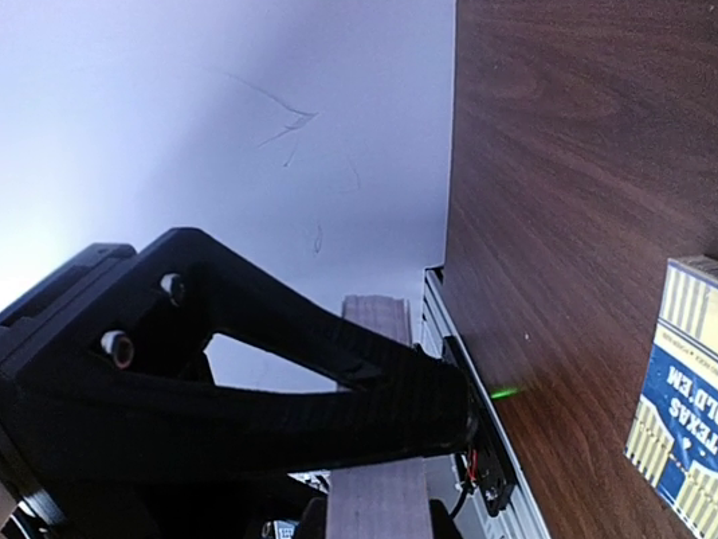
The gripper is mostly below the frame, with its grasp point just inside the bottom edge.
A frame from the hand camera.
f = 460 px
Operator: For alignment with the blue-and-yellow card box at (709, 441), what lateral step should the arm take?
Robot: Right: 4.5 inches.
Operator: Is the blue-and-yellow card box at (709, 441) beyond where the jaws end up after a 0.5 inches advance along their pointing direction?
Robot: Yes.
